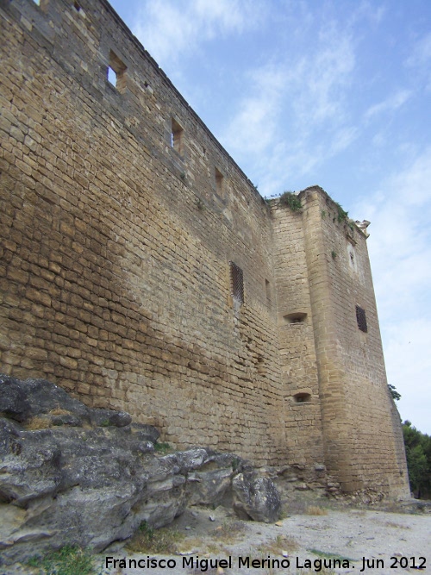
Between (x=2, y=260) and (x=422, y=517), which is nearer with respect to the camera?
(x=2, y=260)

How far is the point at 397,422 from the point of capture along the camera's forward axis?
14.6m

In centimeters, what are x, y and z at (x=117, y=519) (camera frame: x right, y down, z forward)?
(-88, 209, 428)

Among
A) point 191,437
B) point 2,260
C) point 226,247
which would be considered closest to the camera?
point 2,260

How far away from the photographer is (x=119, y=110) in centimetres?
785

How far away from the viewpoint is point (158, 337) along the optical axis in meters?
7.52

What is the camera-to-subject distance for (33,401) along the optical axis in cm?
475

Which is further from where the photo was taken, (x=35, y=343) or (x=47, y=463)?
(x=35, y=343)

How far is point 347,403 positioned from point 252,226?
16.8 ft

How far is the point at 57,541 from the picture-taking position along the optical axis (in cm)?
373

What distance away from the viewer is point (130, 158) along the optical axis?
7871 mm

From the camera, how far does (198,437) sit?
26.2ft

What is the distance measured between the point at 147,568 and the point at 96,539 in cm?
49

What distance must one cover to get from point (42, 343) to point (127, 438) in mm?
1487

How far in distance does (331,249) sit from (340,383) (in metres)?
3.91

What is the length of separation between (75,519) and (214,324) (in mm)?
5654

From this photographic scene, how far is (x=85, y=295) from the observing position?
615cm

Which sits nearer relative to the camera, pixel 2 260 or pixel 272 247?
pixel 2 260

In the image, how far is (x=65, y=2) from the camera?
7.04 meters

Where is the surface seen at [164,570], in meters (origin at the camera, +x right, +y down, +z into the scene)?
(-0.43, 2.39, 4.02)

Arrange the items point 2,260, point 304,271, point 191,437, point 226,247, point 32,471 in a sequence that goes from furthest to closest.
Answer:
point 304,271
point 226,247
point 191,437
point 2,260
point 32,471

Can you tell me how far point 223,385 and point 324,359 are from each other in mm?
3734

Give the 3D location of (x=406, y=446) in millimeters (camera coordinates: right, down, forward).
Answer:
(10340, 8636, 25703)
